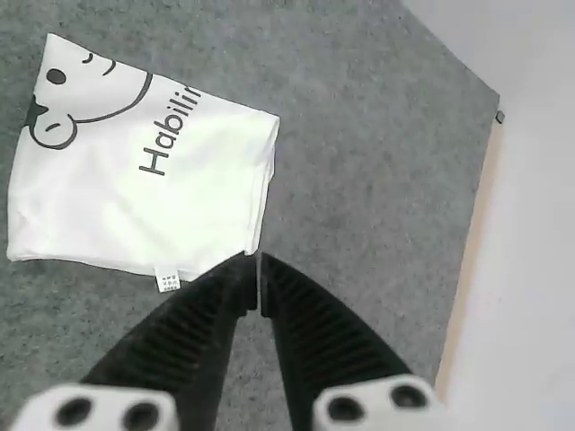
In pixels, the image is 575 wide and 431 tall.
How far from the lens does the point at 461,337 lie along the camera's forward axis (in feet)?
1.543

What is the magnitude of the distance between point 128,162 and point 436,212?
0.332 m

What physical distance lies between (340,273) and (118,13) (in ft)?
0.932

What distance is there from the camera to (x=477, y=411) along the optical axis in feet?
1.484

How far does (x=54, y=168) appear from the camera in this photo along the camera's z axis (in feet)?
0.859

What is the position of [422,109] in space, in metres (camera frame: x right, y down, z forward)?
(0.156, -0.113, 0.454)

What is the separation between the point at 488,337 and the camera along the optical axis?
46.1 cm

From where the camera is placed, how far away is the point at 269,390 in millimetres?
349

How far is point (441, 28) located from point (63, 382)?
50.4 centimetres

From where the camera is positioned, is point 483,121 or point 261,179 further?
point 483,121

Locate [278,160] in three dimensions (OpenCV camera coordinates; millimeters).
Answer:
(-3, -44, 360)

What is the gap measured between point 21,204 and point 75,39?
0.391 ft

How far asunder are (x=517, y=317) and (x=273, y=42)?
37.9 centimetres

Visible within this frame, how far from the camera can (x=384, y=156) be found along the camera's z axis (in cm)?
42.3

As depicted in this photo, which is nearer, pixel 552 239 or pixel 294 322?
pixel 294 322

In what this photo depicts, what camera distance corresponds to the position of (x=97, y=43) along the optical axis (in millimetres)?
288

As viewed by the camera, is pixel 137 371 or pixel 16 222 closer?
pixel 137 371

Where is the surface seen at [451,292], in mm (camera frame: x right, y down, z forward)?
(194, 94, 469)

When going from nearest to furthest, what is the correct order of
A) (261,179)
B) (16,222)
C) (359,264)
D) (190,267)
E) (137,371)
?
(137,371) < (16,222) < (190,267) < (261,179) < (359,264)

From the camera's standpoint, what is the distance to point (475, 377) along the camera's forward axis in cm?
46.2

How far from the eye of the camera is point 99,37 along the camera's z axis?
28.9 cm

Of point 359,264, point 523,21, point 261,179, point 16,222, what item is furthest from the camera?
point 523,21

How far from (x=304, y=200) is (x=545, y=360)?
293 millimetres
